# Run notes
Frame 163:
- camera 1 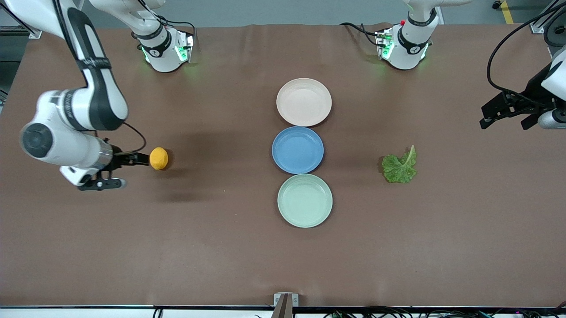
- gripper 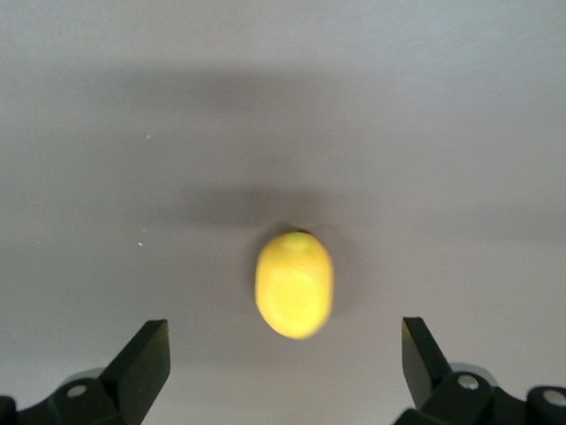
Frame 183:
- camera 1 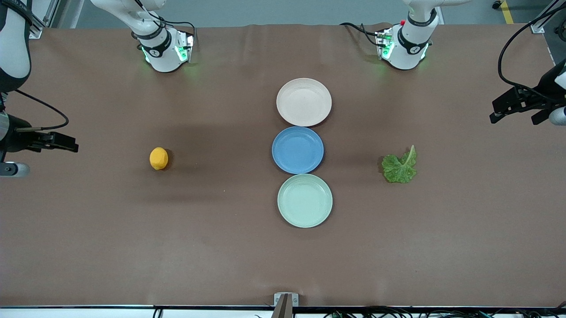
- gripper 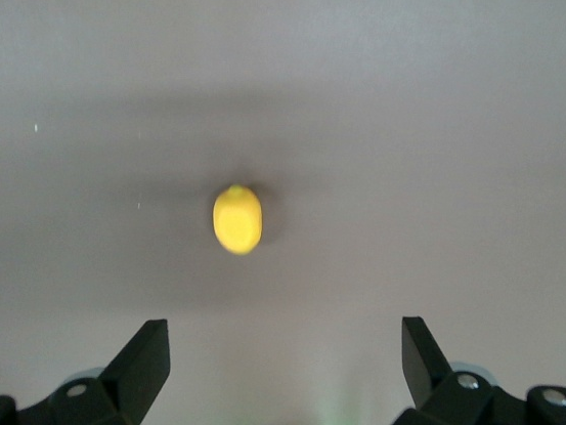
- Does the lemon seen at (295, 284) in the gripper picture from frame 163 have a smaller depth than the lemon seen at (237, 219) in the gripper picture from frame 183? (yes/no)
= yes
